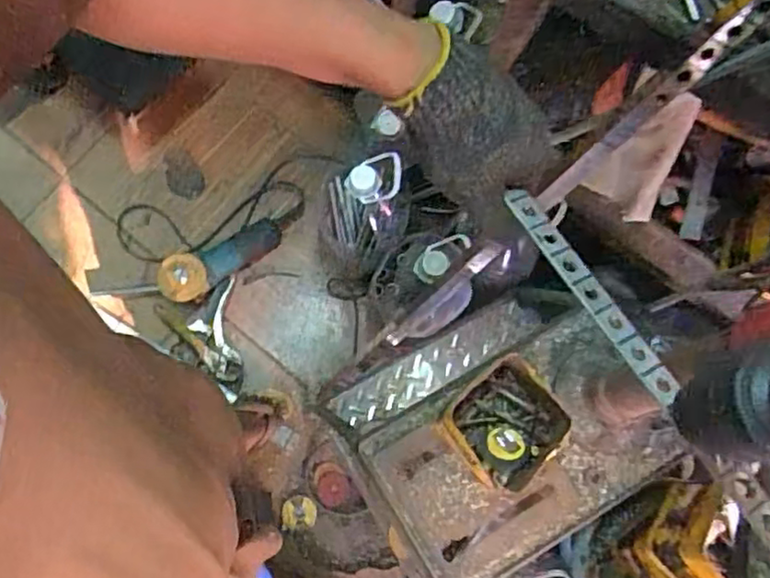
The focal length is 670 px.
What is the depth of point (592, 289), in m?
0.397
